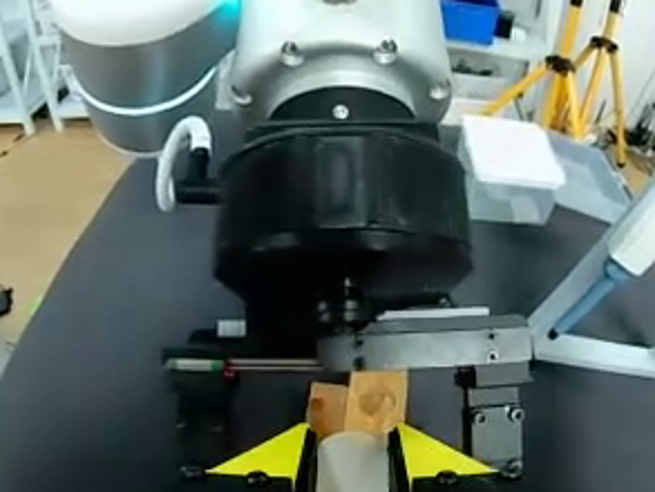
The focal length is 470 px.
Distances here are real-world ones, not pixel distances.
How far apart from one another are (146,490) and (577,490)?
1.085 feet

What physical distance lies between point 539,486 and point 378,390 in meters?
0.162

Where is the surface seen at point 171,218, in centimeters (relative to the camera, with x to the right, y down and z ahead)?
(-18.0, -3.3, 52.3)

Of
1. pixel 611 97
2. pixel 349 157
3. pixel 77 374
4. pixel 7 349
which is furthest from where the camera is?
pixel 611 97

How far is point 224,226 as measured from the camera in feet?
0.364

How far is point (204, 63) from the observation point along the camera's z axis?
0.253 meters

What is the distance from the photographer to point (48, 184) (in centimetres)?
187.0

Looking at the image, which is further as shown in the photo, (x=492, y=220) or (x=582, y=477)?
(x=492, y=220)

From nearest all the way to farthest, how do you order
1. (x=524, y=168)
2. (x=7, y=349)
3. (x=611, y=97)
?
(x=524, y=168)
(x=7, y=349)
(x=611, y=97)

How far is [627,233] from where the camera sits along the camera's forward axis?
0.234 m

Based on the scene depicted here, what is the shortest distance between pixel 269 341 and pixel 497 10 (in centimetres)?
163.9

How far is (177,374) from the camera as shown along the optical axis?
16.3 centimetres

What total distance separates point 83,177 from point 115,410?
1835 millimetres

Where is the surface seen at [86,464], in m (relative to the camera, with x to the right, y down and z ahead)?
(-0.196, 0.172, 0.314)

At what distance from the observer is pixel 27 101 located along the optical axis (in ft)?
7.141

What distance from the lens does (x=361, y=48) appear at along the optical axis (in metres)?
0.160

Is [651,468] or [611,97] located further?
[611,97]

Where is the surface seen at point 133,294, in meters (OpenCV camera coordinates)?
(-0.194, 0.047, 0.442)

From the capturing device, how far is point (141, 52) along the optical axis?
21.4cm

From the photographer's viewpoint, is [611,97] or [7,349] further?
[611,97]

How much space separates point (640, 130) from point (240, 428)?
2.576 m

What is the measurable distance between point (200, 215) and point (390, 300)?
414 millimetres

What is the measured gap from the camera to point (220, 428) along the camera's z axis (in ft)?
0.523
